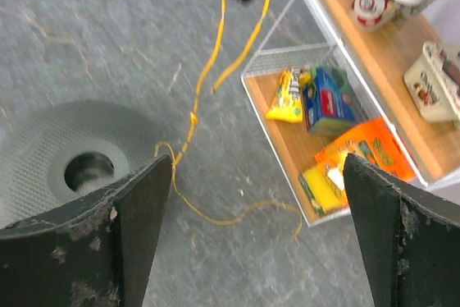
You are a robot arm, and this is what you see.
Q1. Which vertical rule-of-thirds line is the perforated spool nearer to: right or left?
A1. left

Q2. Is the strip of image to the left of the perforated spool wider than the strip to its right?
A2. no

